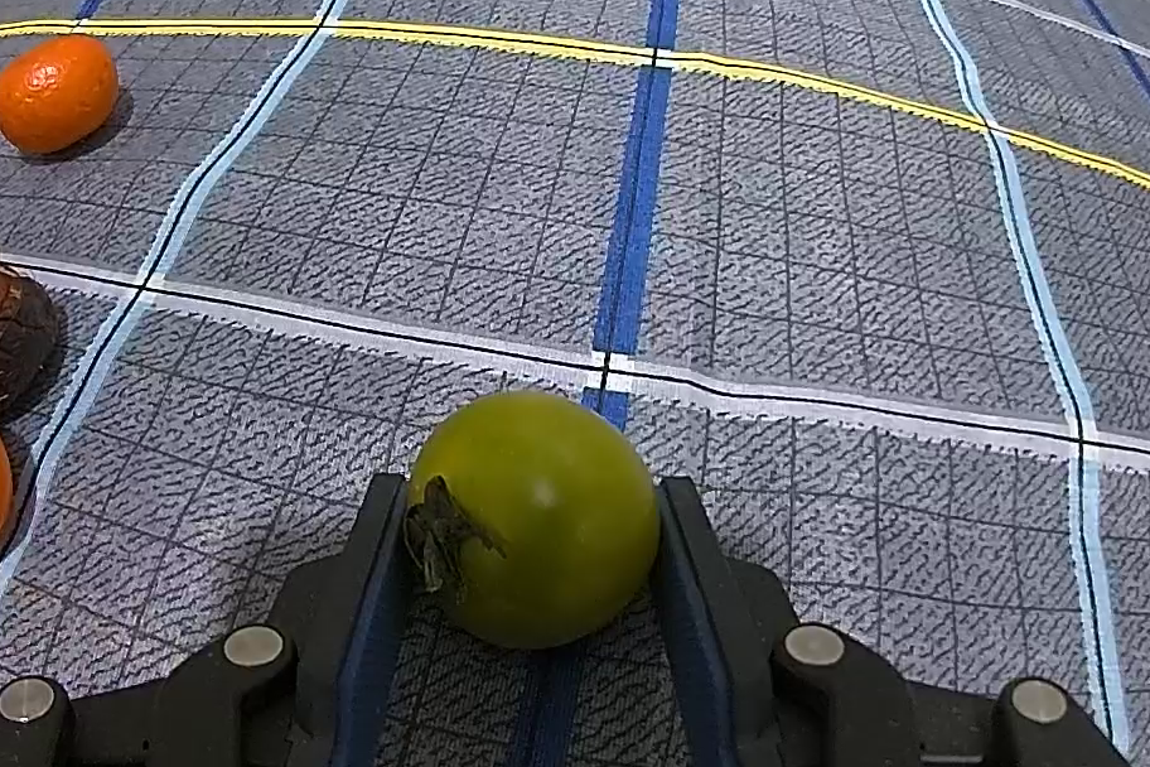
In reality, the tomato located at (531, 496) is thirty-four millimetres wide.
